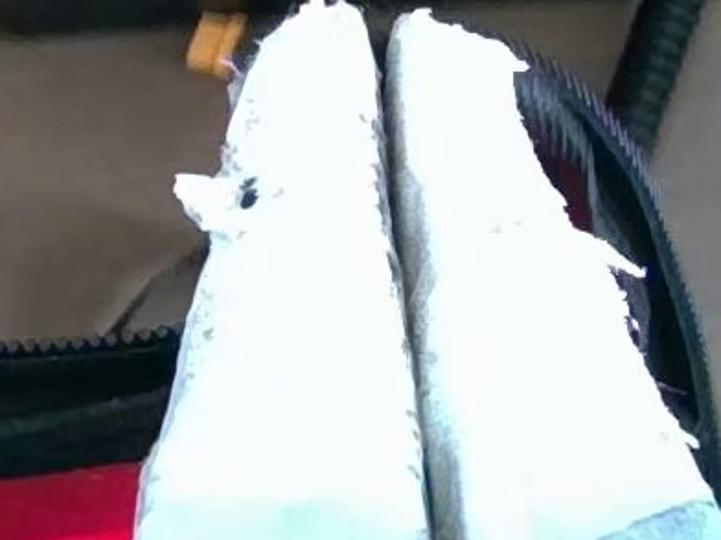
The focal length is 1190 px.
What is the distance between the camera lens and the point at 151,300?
1.420ft

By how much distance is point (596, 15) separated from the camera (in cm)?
43.8

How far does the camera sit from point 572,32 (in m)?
0.437

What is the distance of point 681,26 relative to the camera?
0.415 meters

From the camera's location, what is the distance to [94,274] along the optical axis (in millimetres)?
449

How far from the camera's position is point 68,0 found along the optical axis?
448 millimetres
